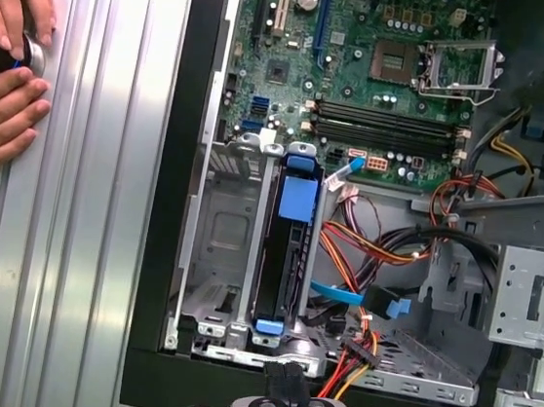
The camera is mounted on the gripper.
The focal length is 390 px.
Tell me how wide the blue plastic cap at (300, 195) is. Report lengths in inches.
0.9 inches.
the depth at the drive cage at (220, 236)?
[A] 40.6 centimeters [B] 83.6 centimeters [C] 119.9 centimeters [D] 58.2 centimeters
A
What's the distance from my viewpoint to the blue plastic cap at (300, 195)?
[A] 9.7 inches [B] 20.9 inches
A
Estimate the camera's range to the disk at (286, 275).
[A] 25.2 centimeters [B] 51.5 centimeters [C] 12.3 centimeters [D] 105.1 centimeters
A
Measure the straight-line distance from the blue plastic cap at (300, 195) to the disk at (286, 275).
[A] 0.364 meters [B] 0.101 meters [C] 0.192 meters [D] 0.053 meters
D
